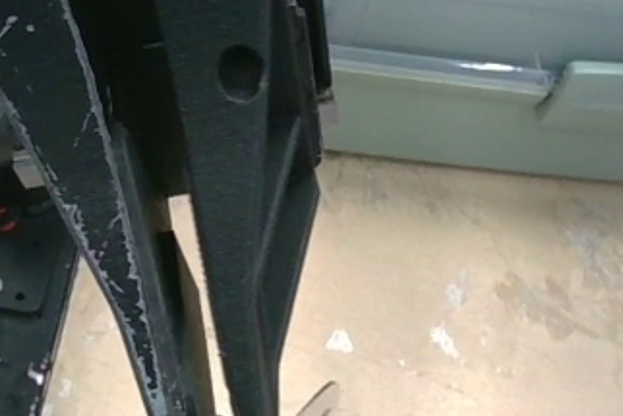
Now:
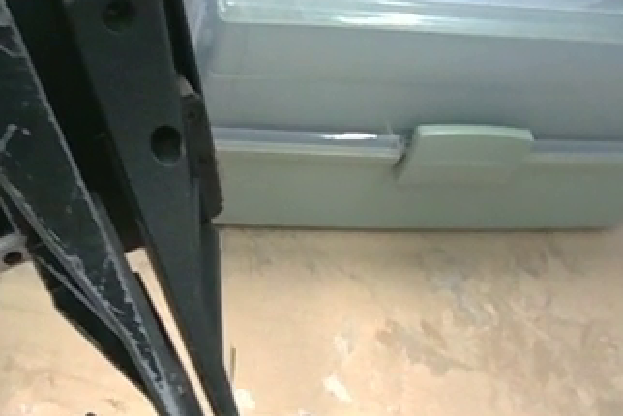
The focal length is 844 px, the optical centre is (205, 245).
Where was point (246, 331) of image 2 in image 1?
[352, 269]
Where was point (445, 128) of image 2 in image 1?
[604, 66]
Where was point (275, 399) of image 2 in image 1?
[375, 344]
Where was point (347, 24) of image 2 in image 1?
out of view
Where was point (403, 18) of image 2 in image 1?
out of view
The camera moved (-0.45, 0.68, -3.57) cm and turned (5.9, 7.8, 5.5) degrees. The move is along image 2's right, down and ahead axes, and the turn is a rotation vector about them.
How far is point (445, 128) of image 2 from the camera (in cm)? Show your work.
In image 1: (604, 66)
Lens distortion: small
Corrected for the turn = (604, 66) rotated by (-5.9, -7.8, -5.5) degrees = (452, 132)
Disparity in x = 452 - 445 = 7 px, too small to triangulate
Depth ≈ 58.2 cm
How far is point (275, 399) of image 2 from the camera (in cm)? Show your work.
In image 1: (375, 344)
Lens distortion: small
Corrected for the turn = (375, 344) rotated by (-5.9, -7.8, -5.5) degrees = (273, 419)
Disparity in y = 419 - 399 = 20 px
Pixels from centre = 419 - 245 = 174 px
Depth = (focal length · move down - pixels from centre · move ahead) / disparity = (844 · 0.68 - 174 · (-3.57)) / 20 = (573.92 - (-621.18)) / 20 = 1195.1 / 20 = 59.8 cm
